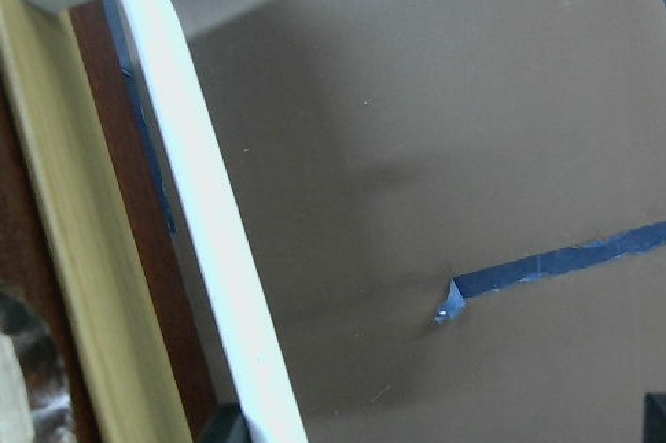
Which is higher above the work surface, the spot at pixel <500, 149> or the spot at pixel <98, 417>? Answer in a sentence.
The spot at pixel <98, 417> is higher.
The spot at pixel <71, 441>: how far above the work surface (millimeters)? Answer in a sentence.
It's 151 millimetres up.
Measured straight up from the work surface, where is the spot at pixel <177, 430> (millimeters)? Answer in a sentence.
Its height is 127 millimetres.
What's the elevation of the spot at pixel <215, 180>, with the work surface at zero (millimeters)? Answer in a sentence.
It's 137 millimetres up.
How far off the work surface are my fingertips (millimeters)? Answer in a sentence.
The tips are 106 millimetres up.
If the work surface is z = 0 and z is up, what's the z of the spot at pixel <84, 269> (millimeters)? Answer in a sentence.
It's 141 millimetres up.
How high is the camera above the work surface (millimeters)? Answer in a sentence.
It's 266 millimetres up.
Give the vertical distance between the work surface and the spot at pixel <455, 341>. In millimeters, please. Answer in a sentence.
Its height is 0 millimetres.
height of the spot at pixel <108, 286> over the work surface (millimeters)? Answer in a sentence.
Its height is 135 millimetres.
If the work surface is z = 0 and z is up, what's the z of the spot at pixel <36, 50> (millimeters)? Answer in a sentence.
Its height is 135 millimetres.
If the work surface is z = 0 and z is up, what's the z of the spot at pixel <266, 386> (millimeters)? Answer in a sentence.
Its height is 141 millimetres.
